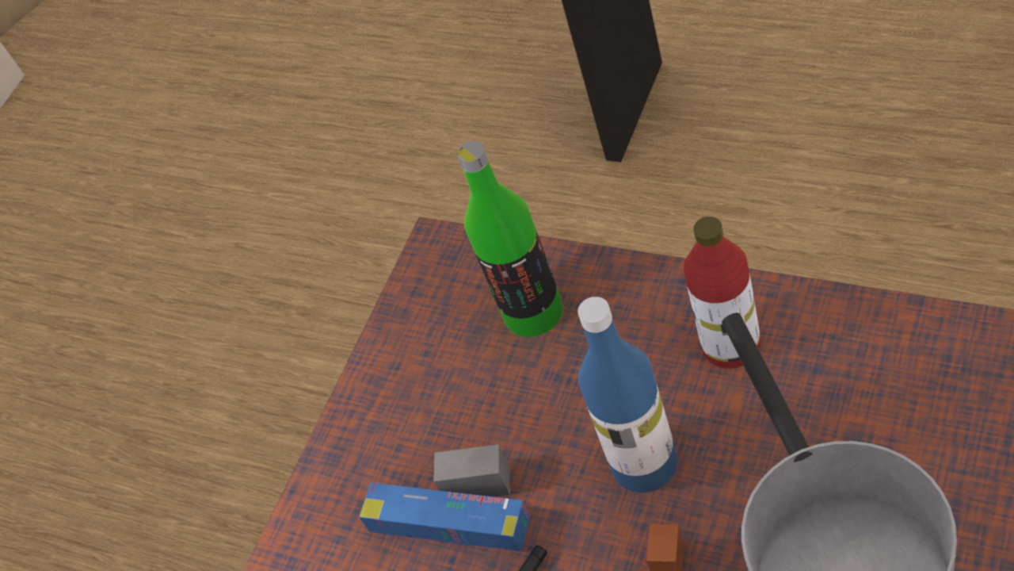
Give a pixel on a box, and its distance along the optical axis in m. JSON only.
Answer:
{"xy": [445, 516], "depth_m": 1.515}

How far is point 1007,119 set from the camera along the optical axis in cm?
282.7

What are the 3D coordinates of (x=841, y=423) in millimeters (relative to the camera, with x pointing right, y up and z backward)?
(368, -152, -1508)

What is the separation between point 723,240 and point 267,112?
2141mm

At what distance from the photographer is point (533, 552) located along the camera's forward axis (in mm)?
1489

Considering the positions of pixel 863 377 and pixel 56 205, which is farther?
pixel 56 205

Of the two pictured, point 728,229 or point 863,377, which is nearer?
point 863,377

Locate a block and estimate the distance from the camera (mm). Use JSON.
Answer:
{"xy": [473, 471], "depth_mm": 1524}

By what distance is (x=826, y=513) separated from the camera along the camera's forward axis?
1.446 m

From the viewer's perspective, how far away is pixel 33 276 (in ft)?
10.648

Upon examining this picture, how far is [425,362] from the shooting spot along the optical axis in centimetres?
169.4

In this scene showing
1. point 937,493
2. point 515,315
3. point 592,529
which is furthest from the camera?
point 515,315

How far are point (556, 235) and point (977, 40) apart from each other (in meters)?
1.008

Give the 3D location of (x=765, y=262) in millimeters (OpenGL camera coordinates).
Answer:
(521, 47, -2761)

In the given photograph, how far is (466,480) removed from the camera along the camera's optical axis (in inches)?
60.13

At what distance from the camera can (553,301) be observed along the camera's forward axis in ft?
5.427

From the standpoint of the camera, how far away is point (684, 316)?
1.642 meters

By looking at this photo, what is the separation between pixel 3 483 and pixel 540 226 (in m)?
1.263

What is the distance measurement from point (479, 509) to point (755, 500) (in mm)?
315
